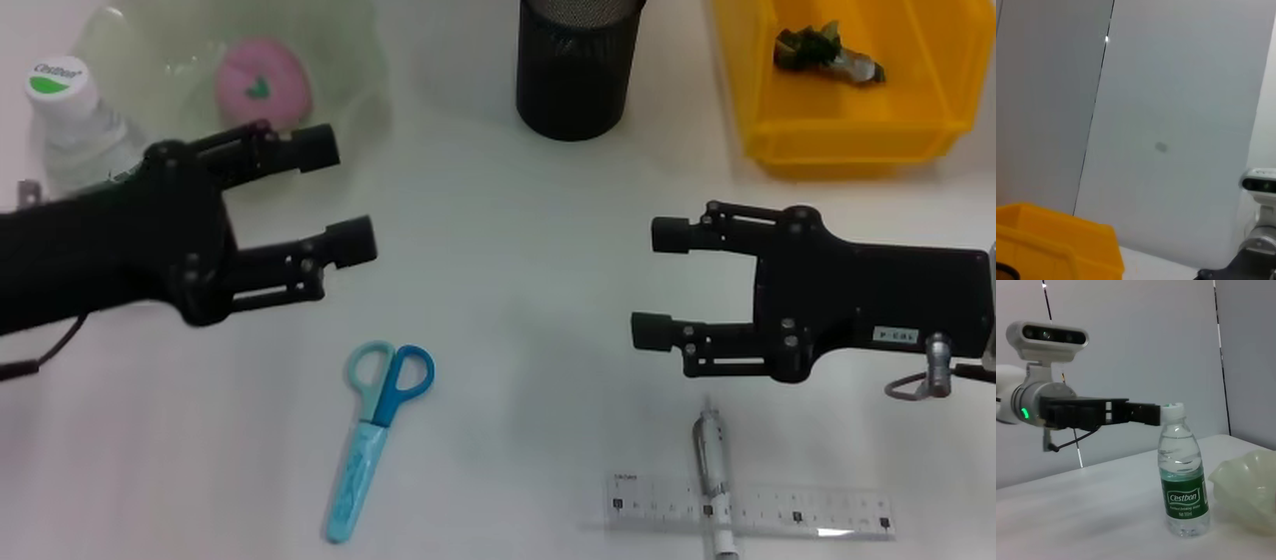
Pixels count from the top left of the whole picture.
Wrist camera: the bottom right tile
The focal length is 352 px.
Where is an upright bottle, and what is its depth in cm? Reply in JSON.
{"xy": [1184, 479], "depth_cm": 45.6}
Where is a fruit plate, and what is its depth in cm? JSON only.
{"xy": [1244, 487], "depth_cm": 55.3}
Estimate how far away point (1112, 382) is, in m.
0.85
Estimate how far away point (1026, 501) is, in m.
0.70
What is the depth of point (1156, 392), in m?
0.88
